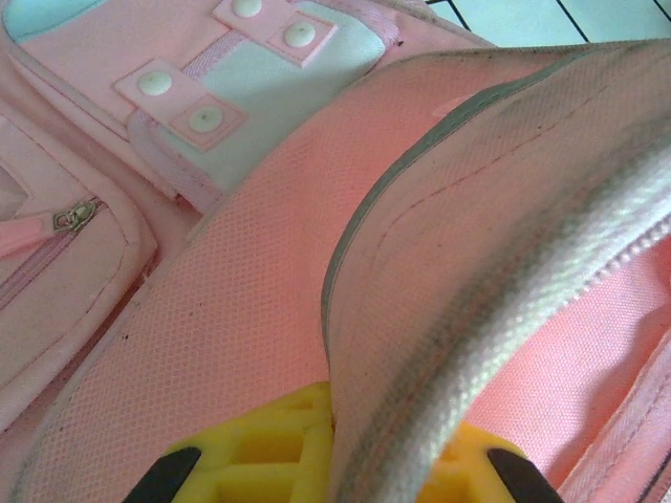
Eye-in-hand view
Tell me the end-effector-frame translation to the pink buckle near x=283, y=28. No need to be exact. Say it as you would aloud.
Twenty-seven millimetres to the left / eighty-one millimetres up / one hundred sixty millimetres forward
Tell me the end-effector-frame translation to the bag near x=472, y=252. No need to be exact. Say it as you would aloud.
Eighteen millimetres to the right / forty-six millimetres up / sixteen millimetres back
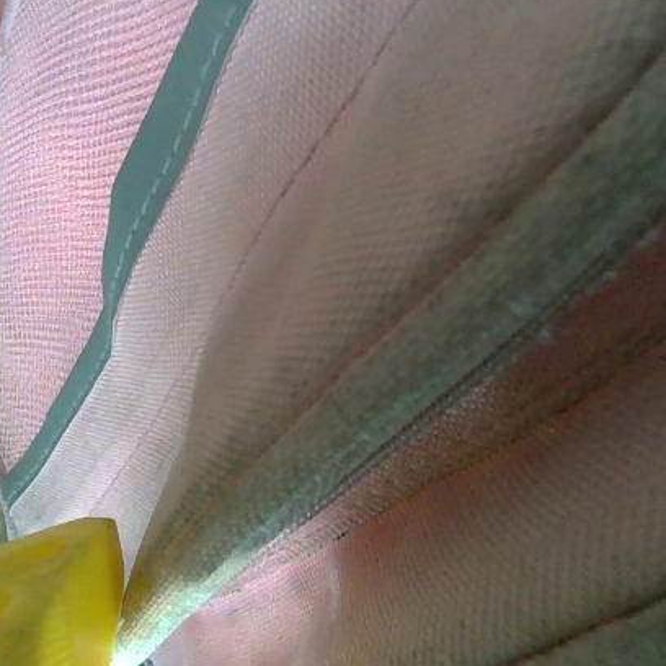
Tell me the end-effector-frame translation to the grey-green strip. No need to be exact. Say it as you would aloud.
Twenty-three millimetres to the left / forty-seven millimetres up / fifty-two millimetres forward
